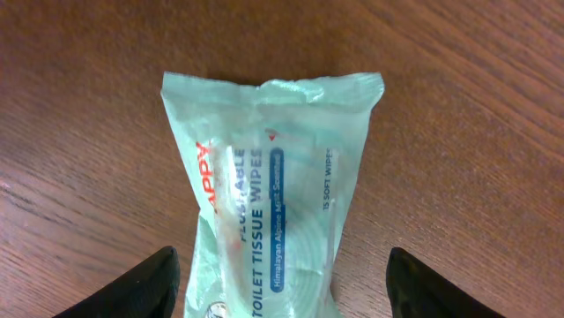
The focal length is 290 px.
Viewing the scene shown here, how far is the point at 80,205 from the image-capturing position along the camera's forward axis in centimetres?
13.2

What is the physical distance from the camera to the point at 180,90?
4.80 inches

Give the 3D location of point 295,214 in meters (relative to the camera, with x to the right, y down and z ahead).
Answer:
(0.005, 0.017, 0.088)

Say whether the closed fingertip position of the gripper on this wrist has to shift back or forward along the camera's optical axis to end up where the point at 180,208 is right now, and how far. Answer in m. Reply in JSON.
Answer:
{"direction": "forward", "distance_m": 0.039}

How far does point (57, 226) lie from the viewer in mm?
134

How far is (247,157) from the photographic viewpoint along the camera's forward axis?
85mm

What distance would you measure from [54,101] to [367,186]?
0.147 meters

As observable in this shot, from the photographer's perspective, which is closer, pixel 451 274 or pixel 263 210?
pixel 263 210

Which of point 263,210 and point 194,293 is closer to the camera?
point 263,210

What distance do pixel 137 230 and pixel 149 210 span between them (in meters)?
0.012

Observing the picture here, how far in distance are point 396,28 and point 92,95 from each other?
137 millimetres

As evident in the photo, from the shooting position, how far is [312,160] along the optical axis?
0.092 m

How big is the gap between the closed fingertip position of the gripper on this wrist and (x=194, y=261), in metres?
0.058

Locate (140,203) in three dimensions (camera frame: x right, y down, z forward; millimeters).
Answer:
(-65, 21, 133)

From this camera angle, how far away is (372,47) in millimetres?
126

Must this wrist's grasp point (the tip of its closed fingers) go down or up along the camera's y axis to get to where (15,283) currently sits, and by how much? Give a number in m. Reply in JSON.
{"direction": "down", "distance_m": 0.026}

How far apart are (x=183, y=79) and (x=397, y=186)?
0.108 meters

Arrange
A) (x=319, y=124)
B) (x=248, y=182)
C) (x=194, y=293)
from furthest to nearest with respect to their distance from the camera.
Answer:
(x=194, y=293) → (x=319, y=124) → (x=248, y=182)

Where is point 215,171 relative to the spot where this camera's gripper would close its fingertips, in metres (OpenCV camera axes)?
(-0.020, -0.030, -0.002)

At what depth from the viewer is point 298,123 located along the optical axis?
103mm

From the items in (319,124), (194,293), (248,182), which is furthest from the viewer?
(194,293)

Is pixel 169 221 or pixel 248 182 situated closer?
pixel 248 182

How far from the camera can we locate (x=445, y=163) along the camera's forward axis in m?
0.134

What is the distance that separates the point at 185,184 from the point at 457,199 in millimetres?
130

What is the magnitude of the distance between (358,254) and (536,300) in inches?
3.79

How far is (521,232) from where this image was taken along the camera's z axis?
0.458 feet

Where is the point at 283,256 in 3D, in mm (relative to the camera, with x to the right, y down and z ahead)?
(1, 30, 87)
